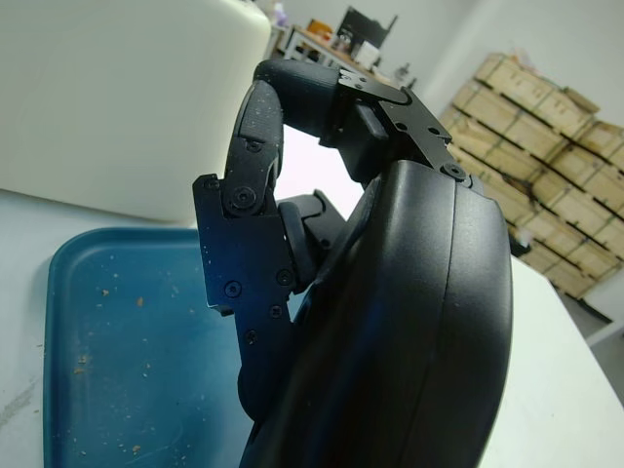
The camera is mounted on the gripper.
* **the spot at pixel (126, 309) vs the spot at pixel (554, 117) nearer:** the spot at pixel (126, 309)
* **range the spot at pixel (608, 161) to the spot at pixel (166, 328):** 10.9 ft
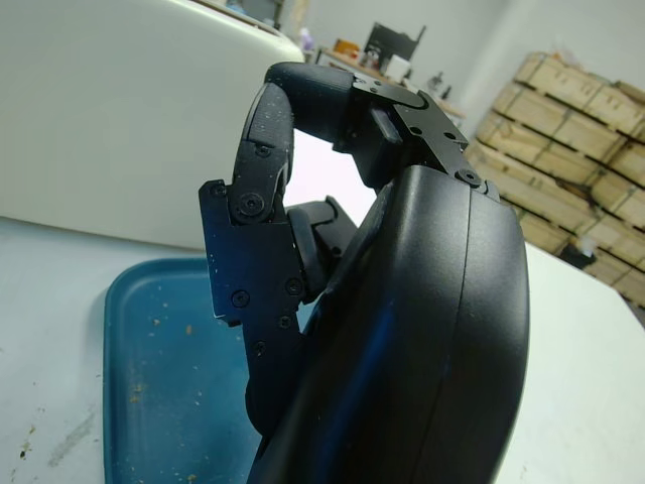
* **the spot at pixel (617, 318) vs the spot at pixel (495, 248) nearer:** the spot at pixel (495, 248)
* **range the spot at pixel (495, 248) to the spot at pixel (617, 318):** 2.1 ft
